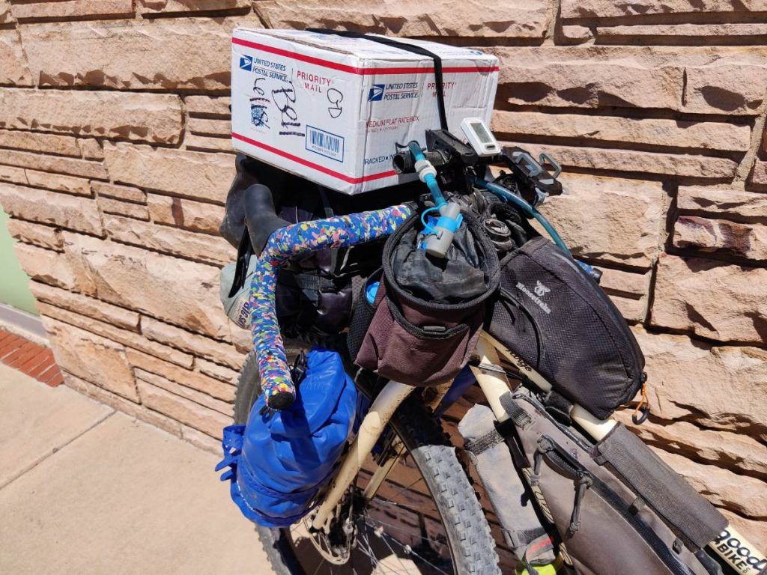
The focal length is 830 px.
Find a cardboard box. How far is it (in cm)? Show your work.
Location: (347, 101)
Edges: (231, 105), (493, 96)
Span in the image = √((493 - 231)² + (105 - 96)²) = 262 px
Physical span ≈ 32.3 cm
Distance = focal length × physical span / span in the image = 830 × 32.3 / 262 = 102.3 cm
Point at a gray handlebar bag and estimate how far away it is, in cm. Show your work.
Location: (425, 306)
Edges: (384, 376), (478, 220)
Span in the image = √((478 - 384)² + (376 - 220)²) = 182 px
Physical span ≈ 20.7 cm
Distance = focal length × physical span / span in the image = 830 × 20.7 / 182 = 94.4 cm
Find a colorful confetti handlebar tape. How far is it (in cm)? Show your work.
Location: (268, 281)
Edges: (261, 388), (350, 215)
Span in the image = √((350 - 261)² + (388 - 215)²) = 195 px
Physical span ≈ 23.3 cm
Distance = focal length × physical span / span in the image = 830 × 23.3 / 195 = 99.2 cm
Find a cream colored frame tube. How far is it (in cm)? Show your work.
Location: (362, 447)
Edges: (314, 528), (398, 382)
Span in the image = √((398 - 314)² + (528 - 382)²) = 168 px
Physical span ≈ 23.5 cm
Distance = focal length × physical span / span in the image = 830 × 23.5 / 168 = 116.1 cm
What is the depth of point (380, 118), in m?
0.996
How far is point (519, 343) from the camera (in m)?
0.988
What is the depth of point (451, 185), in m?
1.054
